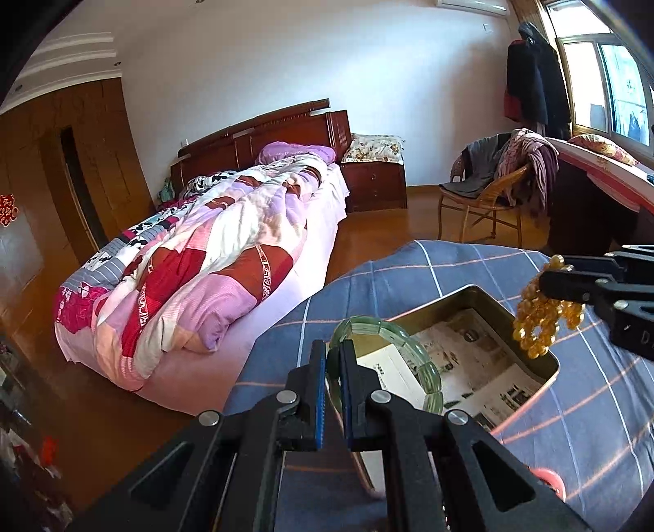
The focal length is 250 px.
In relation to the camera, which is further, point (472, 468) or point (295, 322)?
point (295, 322)

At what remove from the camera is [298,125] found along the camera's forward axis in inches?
75.31

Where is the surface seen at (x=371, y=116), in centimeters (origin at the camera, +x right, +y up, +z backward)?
(38.1, 152.4, -192.3)

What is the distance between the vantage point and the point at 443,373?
224mm

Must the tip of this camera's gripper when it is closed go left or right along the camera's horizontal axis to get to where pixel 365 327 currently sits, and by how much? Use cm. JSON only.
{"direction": "right", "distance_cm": 1.9}

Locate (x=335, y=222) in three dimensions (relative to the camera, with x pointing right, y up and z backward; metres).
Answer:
(0.037, 0.371, -1.523)

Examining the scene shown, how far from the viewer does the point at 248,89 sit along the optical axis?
1.857 metres

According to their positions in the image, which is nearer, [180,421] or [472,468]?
[472,468]

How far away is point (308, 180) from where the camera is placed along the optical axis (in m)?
1.270

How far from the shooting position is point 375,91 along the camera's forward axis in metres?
1.774

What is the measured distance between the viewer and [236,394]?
239mm

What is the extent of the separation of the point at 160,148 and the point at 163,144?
0.084 meters

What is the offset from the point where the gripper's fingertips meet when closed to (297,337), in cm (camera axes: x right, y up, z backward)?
(-3.8, -3.1, -16.2)

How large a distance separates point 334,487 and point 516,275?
0.357m

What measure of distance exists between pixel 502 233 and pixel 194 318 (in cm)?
182.2

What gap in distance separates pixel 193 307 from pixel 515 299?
59.4cm

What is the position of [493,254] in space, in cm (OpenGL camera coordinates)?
(26.5, 4.6, -34.5)

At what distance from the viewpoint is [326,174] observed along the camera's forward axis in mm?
1685

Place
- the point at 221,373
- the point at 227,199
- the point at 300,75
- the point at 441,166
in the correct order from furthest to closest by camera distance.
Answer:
the point at 441,166 → the point at 300,75 → the point at 227,199 → the point at 221,373

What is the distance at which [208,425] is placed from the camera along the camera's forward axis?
5.8 centimetres

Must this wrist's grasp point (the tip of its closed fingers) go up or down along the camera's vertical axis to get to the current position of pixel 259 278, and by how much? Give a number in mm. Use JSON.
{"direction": "up", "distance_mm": 43}

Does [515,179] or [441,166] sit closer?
[515,179]

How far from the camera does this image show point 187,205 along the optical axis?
1438mm

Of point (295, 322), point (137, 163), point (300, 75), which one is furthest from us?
point (137, 163)

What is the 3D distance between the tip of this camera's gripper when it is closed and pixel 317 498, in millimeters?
139

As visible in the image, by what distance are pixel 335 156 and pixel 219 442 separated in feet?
7.025

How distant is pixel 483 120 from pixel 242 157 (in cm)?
238.7
